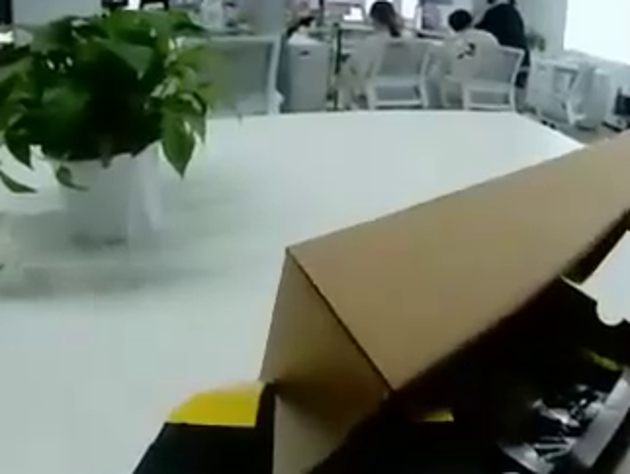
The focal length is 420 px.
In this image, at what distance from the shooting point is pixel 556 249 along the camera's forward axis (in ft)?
0.359

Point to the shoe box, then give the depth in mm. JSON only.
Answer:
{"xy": [578, 408], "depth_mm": 233}

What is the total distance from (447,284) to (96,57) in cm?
41.6

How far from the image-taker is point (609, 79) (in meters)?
3.554

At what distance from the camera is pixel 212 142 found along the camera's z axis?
2.856ft

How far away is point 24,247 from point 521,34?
12.447 ft

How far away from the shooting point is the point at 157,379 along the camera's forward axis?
33.4 centimetres

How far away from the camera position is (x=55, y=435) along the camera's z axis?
26.4cm

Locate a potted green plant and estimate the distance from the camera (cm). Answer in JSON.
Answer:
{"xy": [96, 104], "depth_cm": 38.6}

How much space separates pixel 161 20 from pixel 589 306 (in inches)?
19.46

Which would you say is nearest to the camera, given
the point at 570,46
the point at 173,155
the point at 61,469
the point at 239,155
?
the point at 61,469

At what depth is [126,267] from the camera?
1.544 feet

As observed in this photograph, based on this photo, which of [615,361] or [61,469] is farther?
[615,361]

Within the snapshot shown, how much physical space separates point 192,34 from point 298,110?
108.54 inches

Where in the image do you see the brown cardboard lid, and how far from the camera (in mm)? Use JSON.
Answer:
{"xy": [458, 271], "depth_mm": 98}

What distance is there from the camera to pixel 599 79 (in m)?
3.452

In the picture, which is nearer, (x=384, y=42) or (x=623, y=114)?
(x=384, y=42)

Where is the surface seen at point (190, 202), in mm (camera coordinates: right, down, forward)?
(-192, -52, 622)

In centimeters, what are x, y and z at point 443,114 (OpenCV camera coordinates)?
(38.8, -36.1, 116.9)

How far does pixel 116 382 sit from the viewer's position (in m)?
0.324
